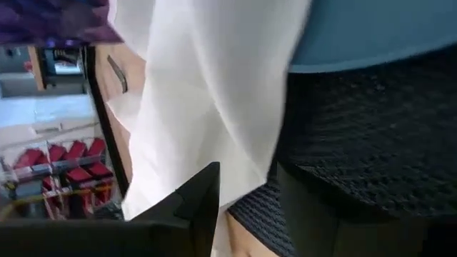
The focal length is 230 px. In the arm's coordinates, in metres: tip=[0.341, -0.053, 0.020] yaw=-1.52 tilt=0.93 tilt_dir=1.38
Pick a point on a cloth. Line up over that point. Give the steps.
Cloth: pixel (215, 45)
Going straight down, the gripper lands at: (290, 160)
Error right in the image ≈ -0.016 m
Error up in the image ≈ 0.059 m
Image right, in the arm's axes = (cos(yaw), sin(yaw)) = (cos(-1.52), sin(-1.52)) = (0.051, -0.999)
Image up, in the arm's axes = (-sin(yaw), cos(yaw)) = (0.999, 0.051)
Move = error right × image right + error up × image up = -0.016 × (0.051, -0.999) + 0.059 × (0.999, 0.051) = (0.058, 0.019) m
New position = tip + move = (0.341, -0.053) + (0.058, 0.019) = (0.399, -0.034) m
Distance to move = √(0.058² + 0.019²) = 0.061 m
Lined up before moving (within 0.02 m)? 0.061 ≥ 0.02, so no
